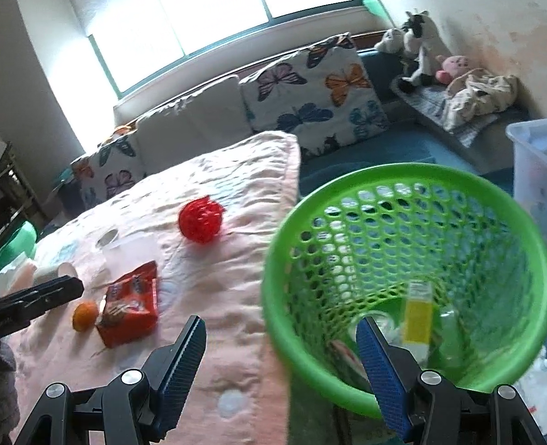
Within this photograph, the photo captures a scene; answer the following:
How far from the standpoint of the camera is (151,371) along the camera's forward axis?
75 mm

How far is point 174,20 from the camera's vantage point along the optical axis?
165.9 cm

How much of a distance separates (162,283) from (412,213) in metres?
0.319

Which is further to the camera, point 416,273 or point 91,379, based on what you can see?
point 416,273

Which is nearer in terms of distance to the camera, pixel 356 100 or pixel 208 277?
pixel 208 277

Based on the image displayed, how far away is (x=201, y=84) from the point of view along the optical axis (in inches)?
65.65

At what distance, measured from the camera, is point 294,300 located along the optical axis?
254 mm

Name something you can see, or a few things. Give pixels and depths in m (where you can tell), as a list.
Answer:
- green basket (507,238): 0.211 m
- red mesh ball (201,220)
- red snack wrapper (130,304): 0.281 m
- pink bedspread (228,334): 0.220 m
- yellow-labelled bottle (416,315): 0.306 m

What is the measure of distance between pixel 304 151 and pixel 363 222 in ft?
2.862

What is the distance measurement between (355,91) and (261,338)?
115.7 centimetres

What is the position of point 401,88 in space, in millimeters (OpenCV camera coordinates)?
(556, -610, 1058)

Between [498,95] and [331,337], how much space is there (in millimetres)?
840

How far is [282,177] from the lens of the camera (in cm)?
41.6

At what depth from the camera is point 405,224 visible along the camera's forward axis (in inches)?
13.24

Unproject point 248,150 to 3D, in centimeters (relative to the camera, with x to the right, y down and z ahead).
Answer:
(-5.0, -14.5, 55.4)

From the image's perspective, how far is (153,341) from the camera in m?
0.244

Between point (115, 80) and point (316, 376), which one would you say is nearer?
point (316, 376)

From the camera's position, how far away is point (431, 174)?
0.284 metres
